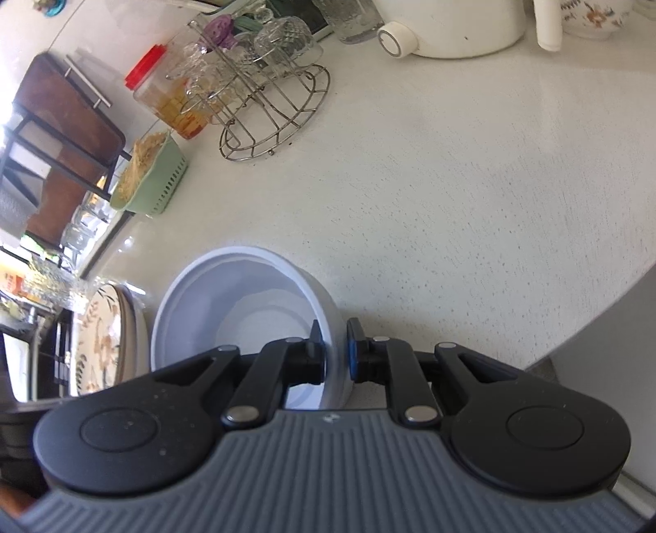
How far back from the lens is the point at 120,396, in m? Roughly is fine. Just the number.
0.05
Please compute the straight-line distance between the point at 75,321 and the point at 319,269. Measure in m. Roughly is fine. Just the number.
0.61
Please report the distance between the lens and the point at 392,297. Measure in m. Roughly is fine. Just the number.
0.19
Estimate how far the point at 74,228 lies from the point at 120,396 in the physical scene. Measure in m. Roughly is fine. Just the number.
0.67
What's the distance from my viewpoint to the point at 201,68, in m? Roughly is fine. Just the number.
0.28
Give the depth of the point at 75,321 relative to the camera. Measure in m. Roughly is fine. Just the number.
0.47
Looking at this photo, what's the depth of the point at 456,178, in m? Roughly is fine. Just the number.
0.19
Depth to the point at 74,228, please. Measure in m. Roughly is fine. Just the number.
0.48
